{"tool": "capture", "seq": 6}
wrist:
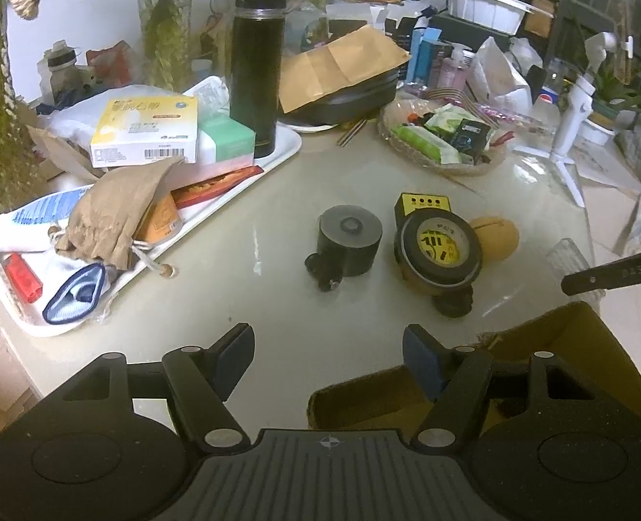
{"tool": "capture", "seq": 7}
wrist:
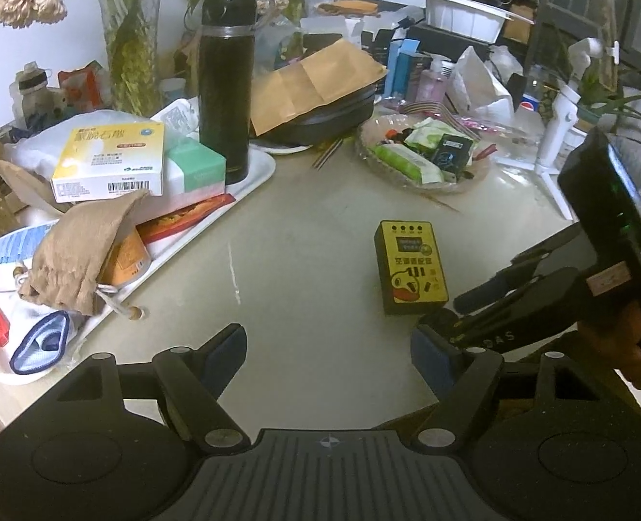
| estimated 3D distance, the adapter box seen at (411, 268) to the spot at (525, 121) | 0.910 meters |
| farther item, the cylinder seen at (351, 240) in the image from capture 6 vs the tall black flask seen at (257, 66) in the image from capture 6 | the tall black flask |
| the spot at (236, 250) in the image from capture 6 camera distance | 0.353 meters |
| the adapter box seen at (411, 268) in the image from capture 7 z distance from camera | 0.320 meters |
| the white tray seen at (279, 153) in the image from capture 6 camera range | 0.477 meters |
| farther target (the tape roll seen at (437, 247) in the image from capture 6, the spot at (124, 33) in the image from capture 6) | the spot at (124, 33) in the image from capture 6 |
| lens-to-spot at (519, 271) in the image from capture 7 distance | 0.255 meters |
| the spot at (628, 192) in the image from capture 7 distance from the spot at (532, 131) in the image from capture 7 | 0.916 meters |
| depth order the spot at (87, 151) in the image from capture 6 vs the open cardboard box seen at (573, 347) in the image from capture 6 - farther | the spot at (87, 151) in the image from capture 6 |
